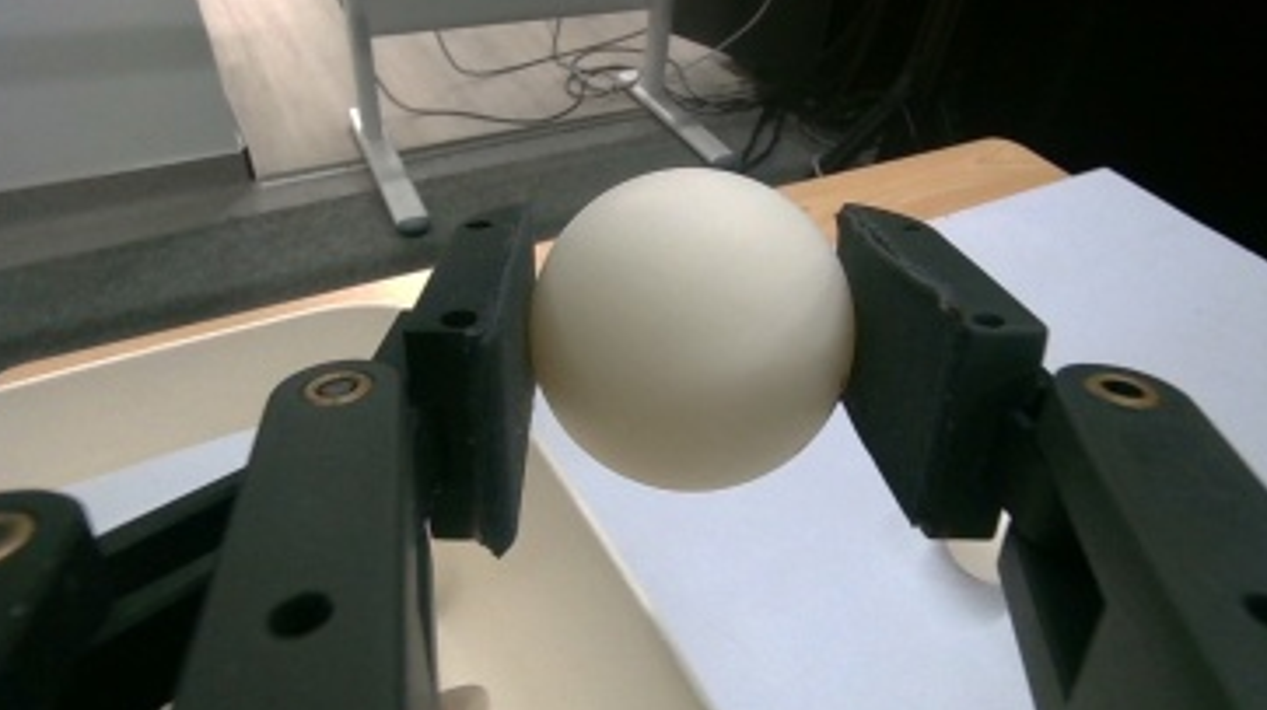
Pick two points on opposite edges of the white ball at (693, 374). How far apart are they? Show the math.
Physical size ~ 4.6 cm
Edge pixels: (693, 169), (693, 487)
Size in pixels = 487 - 169 = 318 px
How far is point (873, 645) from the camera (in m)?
0.308
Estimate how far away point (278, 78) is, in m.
2.060
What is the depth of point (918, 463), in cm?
8.9
